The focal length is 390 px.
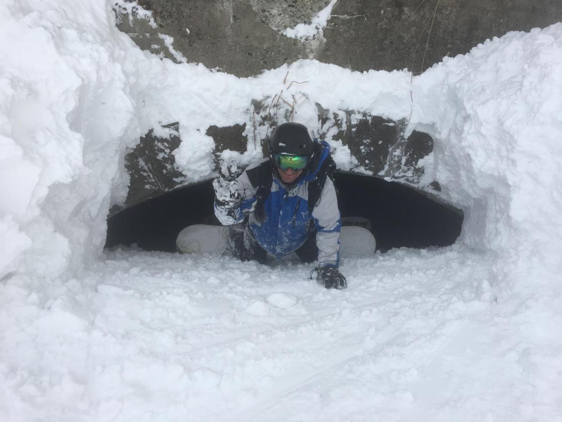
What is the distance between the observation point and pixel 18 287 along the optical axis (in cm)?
242

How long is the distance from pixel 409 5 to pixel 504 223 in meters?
1.93

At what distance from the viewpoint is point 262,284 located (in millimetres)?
3346

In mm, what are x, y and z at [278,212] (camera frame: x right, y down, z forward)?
(-20, 11, 3729)

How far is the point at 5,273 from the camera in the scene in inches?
93.6

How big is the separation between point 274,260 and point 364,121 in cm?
185

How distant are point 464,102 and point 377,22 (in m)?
1.00

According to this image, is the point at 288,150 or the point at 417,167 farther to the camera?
the point at 417,167

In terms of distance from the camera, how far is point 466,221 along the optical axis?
3885 mm

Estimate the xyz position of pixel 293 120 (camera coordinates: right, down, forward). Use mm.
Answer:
(116, -813, 3510)

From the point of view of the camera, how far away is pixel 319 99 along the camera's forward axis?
11.5 ft

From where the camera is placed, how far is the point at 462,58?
11.3 ft

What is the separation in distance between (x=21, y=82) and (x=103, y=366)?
181cm

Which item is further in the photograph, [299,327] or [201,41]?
[201,41]

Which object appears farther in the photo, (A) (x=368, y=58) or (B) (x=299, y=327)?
(A) (x=368, y=58)

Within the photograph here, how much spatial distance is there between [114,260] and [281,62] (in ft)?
7.46

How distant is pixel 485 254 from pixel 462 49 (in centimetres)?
179

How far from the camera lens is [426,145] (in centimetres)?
371

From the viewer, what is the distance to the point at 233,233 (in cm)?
441

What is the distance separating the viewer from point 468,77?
10.7 feet

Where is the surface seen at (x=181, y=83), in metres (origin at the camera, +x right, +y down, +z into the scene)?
(-0.85, -1.08, 3.33)
